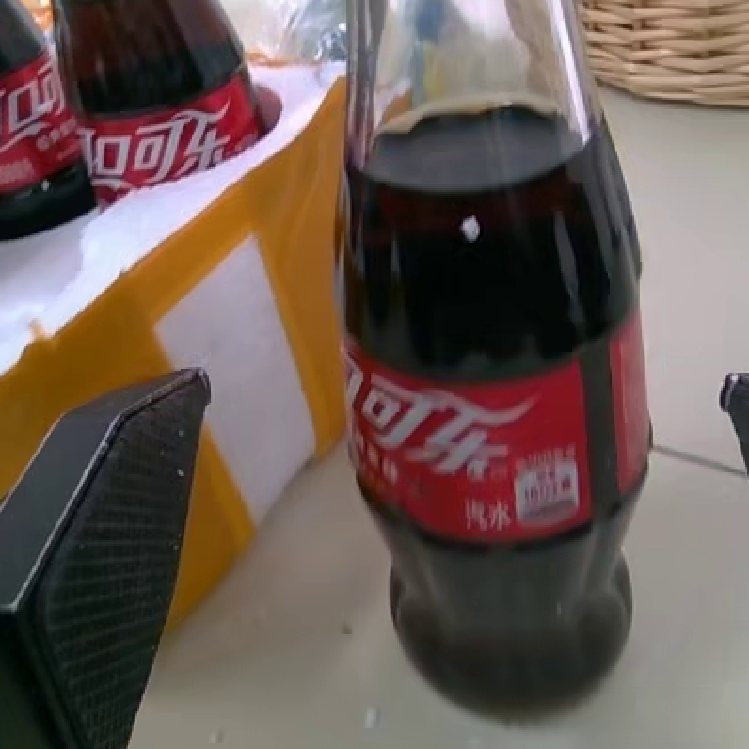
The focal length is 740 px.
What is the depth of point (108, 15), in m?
0.165
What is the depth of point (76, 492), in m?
0.065
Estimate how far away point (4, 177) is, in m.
0.223
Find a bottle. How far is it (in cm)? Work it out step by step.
Location: (482, 373)
Opposite edges: (343, 310), (638, 294)
Apparent size = √((638 − 343)² + (310 − 294)²) = 295 px
True size ≈ 4.4 cm
Distance = focal length × true size / apparent size = 740 × 4.4 / 295 = 11.0 cm
